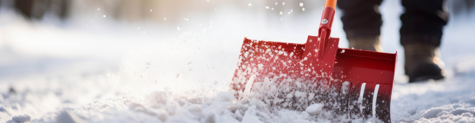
### At what distance from the camera does the black boot at (422, 62) appear? In feet, please.
~4.7 ft

